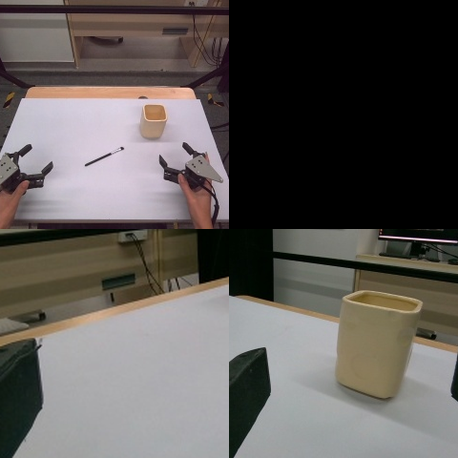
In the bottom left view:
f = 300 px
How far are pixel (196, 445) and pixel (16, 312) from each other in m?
1.38
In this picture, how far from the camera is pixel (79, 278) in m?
1.55
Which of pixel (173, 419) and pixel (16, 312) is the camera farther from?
pixel (16, 312)
